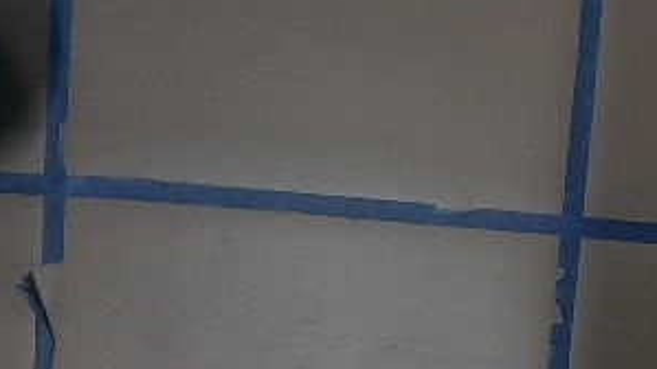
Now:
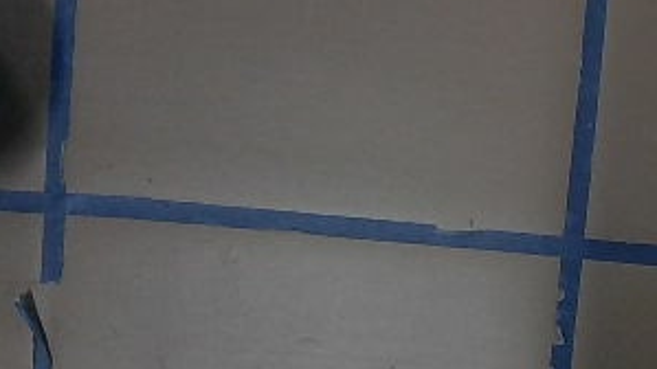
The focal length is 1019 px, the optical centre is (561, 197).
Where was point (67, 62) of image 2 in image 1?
[64, 44]
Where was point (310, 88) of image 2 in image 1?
[308, 69]
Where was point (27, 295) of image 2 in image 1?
[29, 277]
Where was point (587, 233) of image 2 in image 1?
[586, 212]
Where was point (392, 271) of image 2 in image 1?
[391, 250]
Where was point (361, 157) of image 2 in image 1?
[359, 137]
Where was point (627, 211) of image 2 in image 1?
[625, 190]
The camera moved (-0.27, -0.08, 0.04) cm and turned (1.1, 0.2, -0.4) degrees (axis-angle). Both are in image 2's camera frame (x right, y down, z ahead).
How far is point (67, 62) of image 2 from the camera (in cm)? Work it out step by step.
In image 1: (64, 44)
Lens distortion: small
Corrected for the turn = (64, 44) rotated by (-1.1, -0.2, 0.4) degrees = (62, 60)
Shift in x = 62 - 67 = -5 px, too small to triangulate
Estimated depth ≈ 46.9 cm
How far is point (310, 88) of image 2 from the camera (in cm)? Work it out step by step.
In image 1: (308, 69)
Lens distortion: small
Corrected for the turn = (308, 69) rotated by (-1.1, -0.2, 0.4) degrees = (306, 87)
Shift in x = 306 - 310 = -4 px, too small to triangulate
Estimated depth ≈ 47.1 cm
